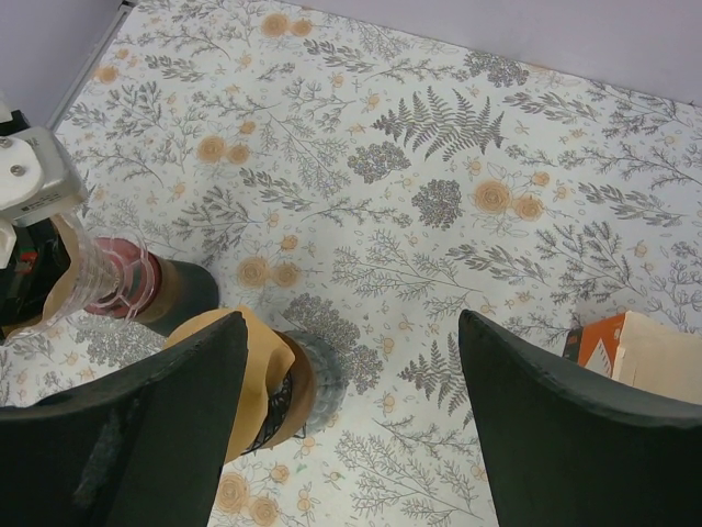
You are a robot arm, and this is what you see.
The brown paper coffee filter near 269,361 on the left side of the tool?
yep
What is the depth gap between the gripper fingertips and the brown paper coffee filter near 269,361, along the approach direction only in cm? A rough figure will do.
6 centimeters
